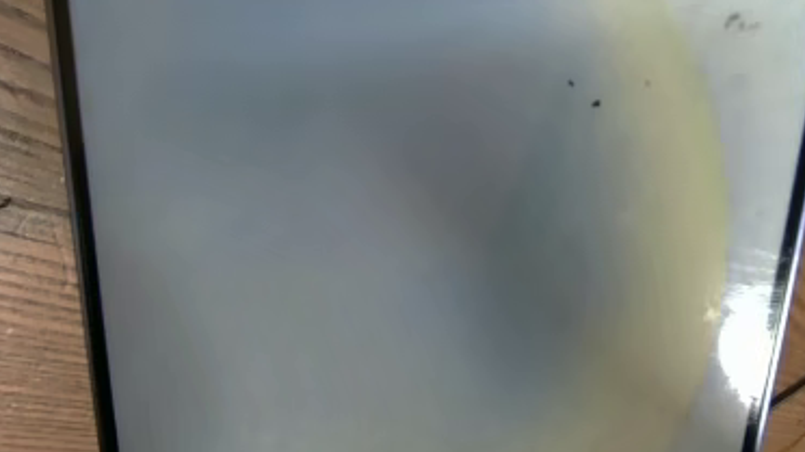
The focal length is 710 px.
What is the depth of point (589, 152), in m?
0.07
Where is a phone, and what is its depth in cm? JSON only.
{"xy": [446, 83], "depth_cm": 6.2}
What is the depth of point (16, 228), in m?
0.14
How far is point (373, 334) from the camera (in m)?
0.07
